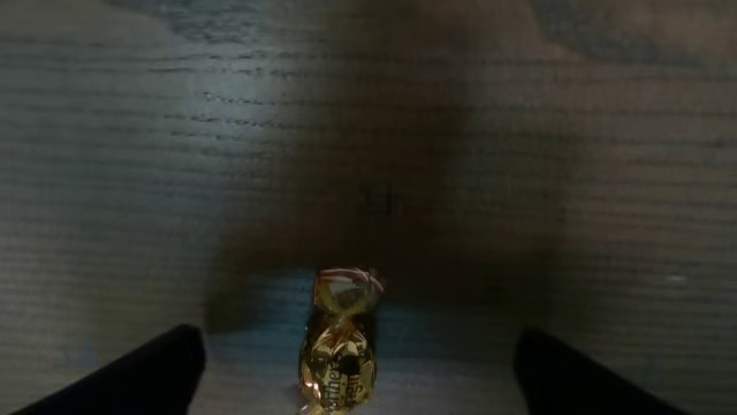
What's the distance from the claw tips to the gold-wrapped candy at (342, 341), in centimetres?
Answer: 0.9
